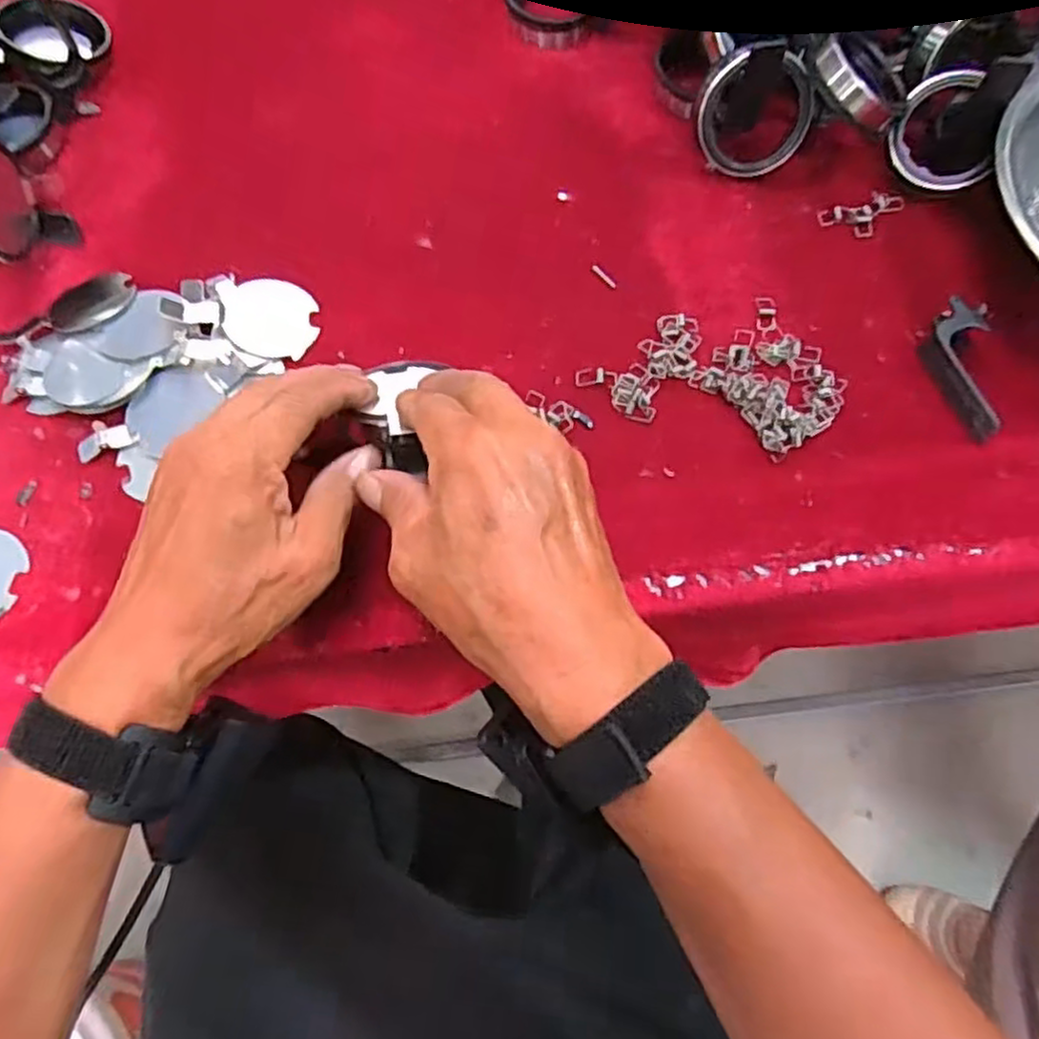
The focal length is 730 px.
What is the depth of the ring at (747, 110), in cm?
44.5
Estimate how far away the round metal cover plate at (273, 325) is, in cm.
43.3
